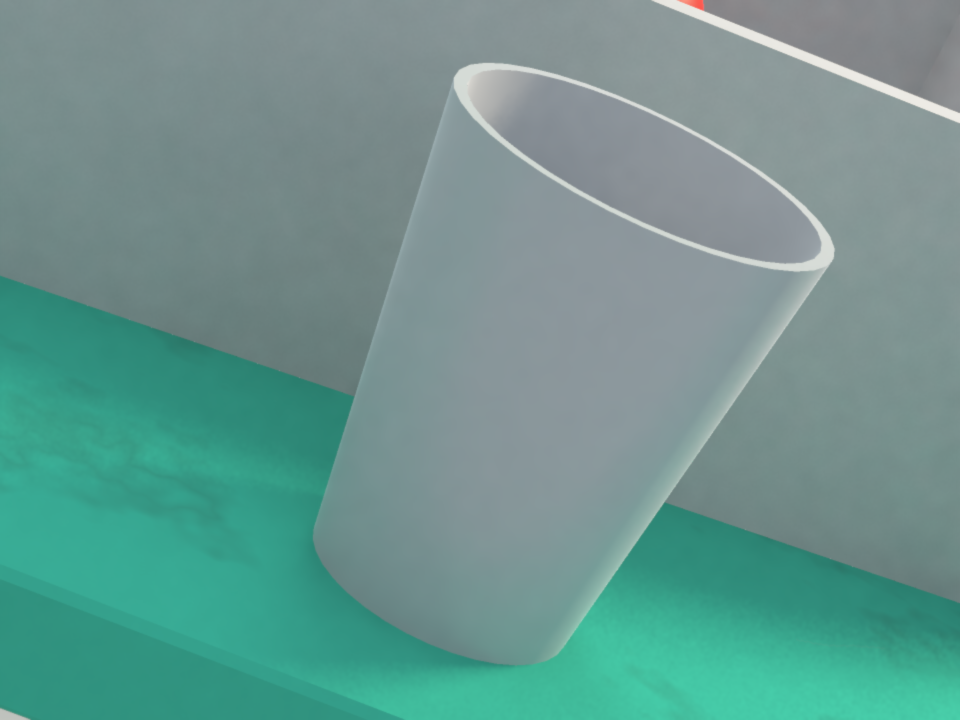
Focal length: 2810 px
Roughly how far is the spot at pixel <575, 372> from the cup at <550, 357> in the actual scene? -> 0.6 centimeters
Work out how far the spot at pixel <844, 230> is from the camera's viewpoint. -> 69.5 centimeters
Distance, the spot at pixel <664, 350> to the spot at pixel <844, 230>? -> 14.8 centimeters
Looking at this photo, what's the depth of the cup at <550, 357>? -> 56.1 centimeters
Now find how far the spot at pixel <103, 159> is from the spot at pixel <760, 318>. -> 17.7 centimeters
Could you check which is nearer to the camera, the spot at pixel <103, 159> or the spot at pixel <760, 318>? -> the spot at pixel <760, 318>
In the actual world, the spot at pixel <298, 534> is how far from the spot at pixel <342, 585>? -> 2.0 centimeters
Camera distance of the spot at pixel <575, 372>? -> 56.2 centimeters
